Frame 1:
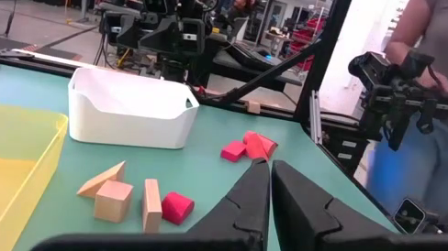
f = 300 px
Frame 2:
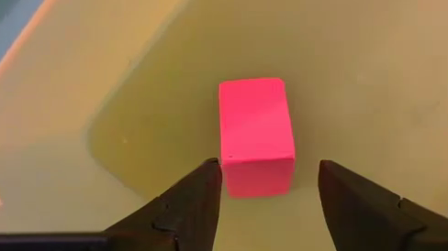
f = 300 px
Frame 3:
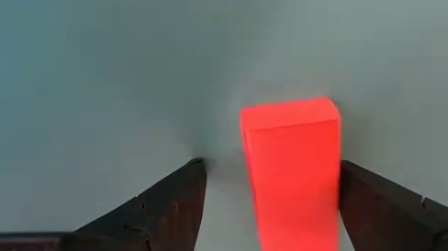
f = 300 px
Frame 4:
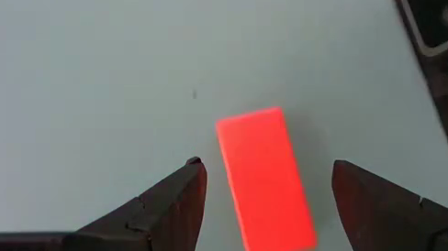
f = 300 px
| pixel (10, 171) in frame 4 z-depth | 13.9 centimeters |
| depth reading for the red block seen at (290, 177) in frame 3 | 9.2 centimeters |
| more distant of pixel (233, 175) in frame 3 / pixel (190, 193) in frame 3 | Pixel (233, 175) in frame 3 |
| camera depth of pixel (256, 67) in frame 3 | 9.3 centimeters |
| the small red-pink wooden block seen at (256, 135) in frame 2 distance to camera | 11.6 centimeters |
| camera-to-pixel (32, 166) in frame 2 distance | 15.4 centimeters |
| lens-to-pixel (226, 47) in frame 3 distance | 9.0 centimeters |
